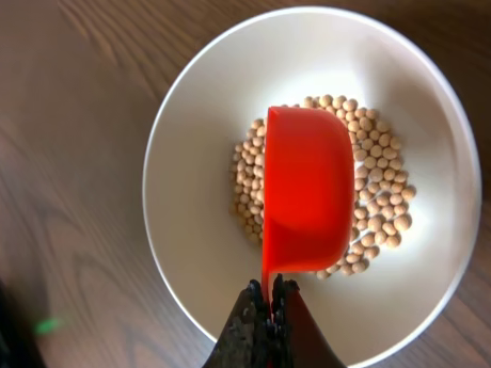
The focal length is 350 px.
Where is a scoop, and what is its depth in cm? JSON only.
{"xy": [309, 150], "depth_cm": 9.8}
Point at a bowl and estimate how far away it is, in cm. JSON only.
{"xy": [303, 51], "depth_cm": 18.2}
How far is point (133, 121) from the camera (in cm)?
35.1
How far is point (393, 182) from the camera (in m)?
0.192
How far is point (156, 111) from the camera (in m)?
0.335
